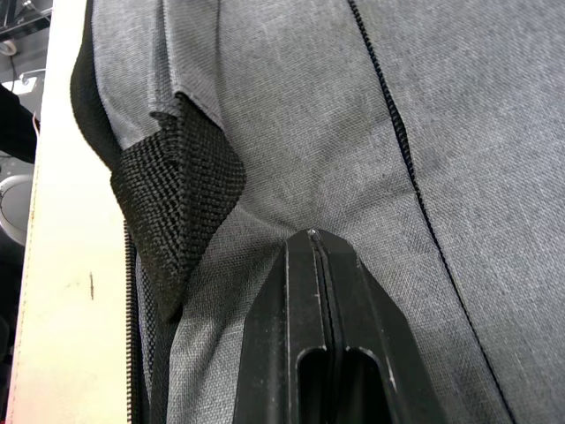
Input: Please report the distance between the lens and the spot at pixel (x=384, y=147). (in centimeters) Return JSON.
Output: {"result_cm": 9}
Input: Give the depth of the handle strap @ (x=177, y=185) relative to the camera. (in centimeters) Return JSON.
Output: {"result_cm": 7}
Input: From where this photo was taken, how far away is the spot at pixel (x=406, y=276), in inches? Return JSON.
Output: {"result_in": 3}
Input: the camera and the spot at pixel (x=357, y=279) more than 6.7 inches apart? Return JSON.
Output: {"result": false}
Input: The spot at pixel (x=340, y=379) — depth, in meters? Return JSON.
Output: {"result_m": 0.06}
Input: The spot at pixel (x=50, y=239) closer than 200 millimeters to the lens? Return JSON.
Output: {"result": true}
